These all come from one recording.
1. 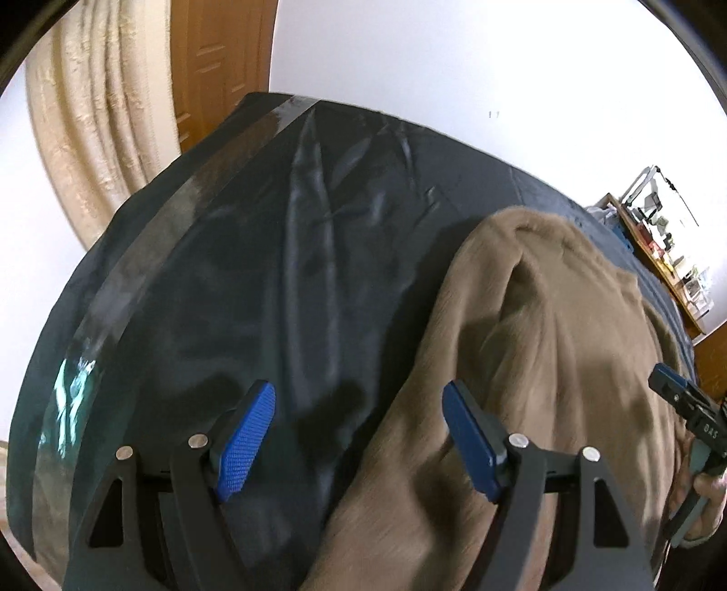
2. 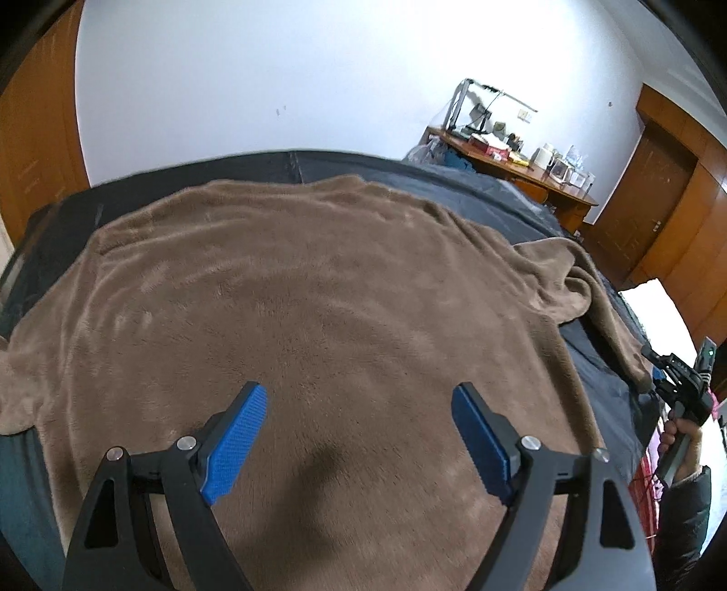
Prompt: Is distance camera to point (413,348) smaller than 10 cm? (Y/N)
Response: N

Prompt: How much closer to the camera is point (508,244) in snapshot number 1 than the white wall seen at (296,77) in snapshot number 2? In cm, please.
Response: 89.2 cm

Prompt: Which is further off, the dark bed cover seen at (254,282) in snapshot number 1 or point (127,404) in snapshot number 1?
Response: The dark bed cover seen at (254,282) in snapshot number 1

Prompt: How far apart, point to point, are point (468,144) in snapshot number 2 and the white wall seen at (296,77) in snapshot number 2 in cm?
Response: 114.1 cm

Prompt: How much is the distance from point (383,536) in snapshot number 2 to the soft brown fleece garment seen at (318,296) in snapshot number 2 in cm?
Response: 19.0 cm

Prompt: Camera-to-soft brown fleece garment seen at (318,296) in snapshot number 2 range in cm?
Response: 23.4 cm

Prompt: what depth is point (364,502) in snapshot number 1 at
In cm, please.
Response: 11.8 cm

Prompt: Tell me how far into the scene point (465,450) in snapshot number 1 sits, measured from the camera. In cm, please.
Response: 8.0 cm

